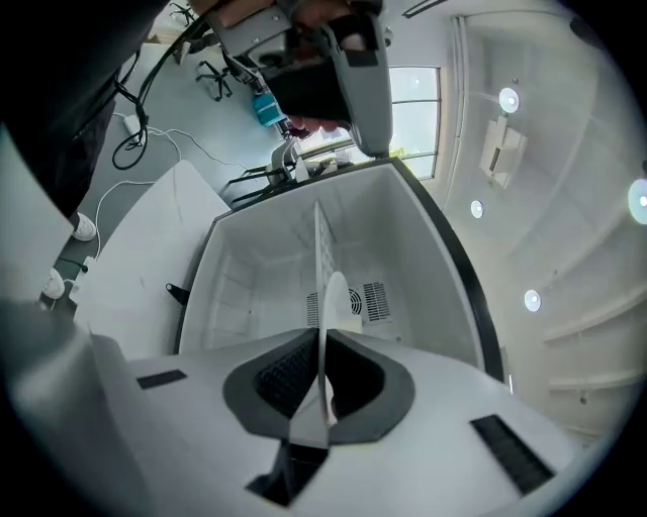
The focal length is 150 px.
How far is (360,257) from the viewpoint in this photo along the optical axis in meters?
0.40

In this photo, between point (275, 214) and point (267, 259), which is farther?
point (267, 259)

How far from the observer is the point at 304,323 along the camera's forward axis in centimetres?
36.0

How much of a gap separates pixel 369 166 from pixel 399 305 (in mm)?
298

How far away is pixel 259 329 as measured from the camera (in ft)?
1.23

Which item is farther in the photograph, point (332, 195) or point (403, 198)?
point (332, 195)

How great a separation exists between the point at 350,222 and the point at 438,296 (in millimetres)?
254

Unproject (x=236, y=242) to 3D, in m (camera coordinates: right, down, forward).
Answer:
(-0.237, -0.033, 0.379)

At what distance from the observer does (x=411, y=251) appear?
0.777 feet

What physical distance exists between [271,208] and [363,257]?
0.26 m

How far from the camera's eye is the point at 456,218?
13.531 feet

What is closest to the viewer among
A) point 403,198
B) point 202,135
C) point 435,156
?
point 403,198

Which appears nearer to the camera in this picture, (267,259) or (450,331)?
(450,331)

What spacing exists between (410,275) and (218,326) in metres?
0.41

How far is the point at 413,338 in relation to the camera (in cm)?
26.4

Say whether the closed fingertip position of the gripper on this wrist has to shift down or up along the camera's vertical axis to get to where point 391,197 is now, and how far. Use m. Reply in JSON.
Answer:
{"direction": "up", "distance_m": 0.163}

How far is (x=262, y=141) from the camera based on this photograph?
2532mm

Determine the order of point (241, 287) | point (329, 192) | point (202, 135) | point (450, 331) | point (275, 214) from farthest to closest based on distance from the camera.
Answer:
point (202, 135), point (241, 287), point (275, 214), point (329, 192), point (450, 331)

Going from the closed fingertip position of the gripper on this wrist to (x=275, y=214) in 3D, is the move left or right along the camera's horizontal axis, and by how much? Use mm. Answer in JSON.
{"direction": "left", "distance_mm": 102}

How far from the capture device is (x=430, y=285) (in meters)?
0.18

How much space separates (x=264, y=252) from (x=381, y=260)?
335 millimetres

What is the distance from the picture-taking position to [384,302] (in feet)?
1.07

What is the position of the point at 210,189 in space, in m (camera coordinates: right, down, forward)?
(-0.340, -0.198, 0.377)

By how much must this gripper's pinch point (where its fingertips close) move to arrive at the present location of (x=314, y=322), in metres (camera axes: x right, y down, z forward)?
(-0.015, 0.114, 0.251)

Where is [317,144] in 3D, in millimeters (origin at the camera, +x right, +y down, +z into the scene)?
(-163, -3097, 3739)

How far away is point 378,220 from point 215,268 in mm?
403

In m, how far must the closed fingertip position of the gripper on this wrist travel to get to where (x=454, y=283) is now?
0.14
